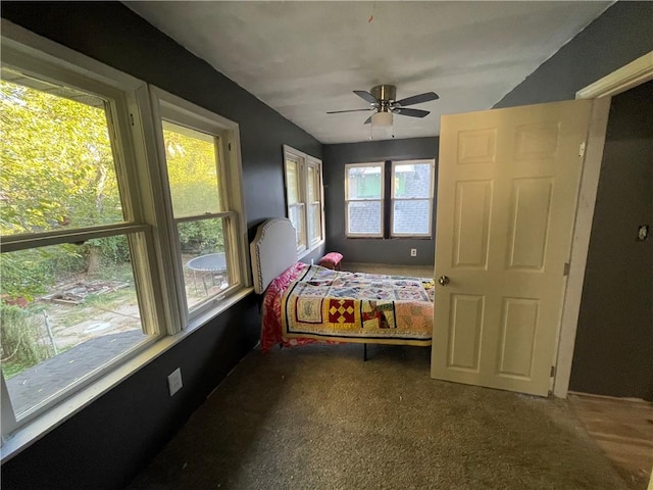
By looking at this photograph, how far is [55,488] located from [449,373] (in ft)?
7.38

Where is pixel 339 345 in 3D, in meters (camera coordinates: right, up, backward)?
(0.13, -1.00, -2.59)

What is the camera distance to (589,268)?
1.64 meters

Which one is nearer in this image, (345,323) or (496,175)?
(496,175)

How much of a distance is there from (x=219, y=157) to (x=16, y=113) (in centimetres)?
123

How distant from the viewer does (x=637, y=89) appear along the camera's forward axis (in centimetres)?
144

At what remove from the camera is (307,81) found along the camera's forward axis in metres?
2.16

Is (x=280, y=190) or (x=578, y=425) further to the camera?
(x=280, y=190)

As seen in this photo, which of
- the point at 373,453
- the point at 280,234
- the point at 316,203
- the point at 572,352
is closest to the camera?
the point at 373,453

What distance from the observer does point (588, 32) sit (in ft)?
4.81

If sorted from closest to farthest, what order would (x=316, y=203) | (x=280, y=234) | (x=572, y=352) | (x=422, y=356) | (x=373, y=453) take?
(x=373, y=453), (x=572, y=352), (x=422, y=356), (x=280, y=234), (x=316, y=203)

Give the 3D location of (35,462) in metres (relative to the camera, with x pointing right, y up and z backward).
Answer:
(-1.10, -0.82, -0.98)

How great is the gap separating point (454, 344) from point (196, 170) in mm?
2339

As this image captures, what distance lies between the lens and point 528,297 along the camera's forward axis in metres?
1.75

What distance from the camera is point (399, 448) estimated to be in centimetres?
149

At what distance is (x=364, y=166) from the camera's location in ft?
16.1

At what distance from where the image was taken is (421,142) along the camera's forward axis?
453cm

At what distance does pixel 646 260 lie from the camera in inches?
60.9

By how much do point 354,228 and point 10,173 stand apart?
4552 millimetres

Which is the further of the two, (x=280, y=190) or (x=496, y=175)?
(x=280, y=190)

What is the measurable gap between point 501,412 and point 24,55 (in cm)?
304

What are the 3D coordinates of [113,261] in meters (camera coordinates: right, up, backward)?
(-1.12, -0.09, -1.37)

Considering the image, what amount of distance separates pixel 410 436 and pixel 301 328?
1.13 m
